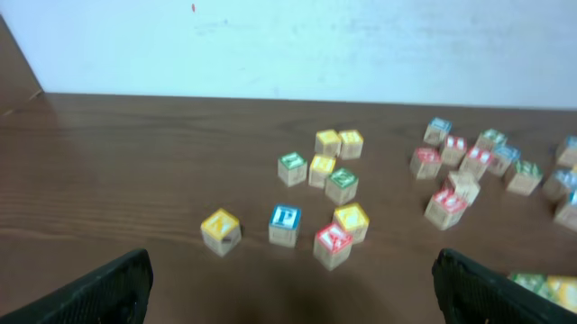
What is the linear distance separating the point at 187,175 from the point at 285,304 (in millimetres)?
227

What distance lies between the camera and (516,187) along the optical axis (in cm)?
39.6

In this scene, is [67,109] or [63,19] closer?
[63,19]

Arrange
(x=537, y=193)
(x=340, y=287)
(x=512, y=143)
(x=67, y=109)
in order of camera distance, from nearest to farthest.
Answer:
(x=340, y=287) → (x=537, y=193) → (x=512, y=143) → (x=67, y=109)

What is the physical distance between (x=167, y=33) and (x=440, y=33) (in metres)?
0.486

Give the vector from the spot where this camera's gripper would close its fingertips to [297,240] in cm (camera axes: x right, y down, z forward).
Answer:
(0.9, 5.5, 23.7)

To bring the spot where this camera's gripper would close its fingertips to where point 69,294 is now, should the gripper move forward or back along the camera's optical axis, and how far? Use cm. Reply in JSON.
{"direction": "back", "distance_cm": 2.9}

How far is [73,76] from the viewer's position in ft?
1.919

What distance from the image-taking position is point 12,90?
0.546 metres

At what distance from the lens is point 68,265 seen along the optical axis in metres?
0.301

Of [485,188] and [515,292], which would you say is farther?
[485,188]

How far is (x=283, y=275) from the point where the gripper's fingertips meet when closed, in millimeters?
219

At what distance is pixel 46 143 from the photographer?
46.8 cm

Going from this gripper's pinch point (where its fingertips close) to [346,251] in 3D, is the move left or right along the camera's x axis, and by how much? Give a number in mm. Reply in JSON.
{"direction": "right", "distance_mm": 59}

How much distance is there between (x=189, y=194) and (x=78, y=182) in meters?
0.160

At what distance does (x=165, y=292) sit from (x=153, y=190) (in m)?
0.152

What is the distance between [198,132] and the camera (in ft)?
1.635

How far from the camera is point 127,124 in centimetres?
51.5

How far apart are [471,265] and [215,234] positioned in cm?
25.8

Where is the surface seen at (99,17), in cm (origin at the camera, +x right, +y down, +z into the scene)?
(-33.9, -25.7, 51.3)

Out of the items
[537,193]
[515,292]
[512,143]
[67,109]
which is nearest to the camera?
[515,292]

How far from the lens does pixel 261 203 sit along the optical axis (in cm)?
37.5

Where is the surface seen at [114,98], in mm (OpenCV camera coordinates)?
(-359, -129, 589)

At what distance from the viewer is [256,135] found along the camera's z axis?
49.4cm

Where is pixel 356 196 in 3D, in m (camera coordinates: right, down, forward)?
(0.087, 0.046, 0.388)

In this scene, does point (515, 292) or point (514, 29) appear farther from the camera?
point (514, 29)

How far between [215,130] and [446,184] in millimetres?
365
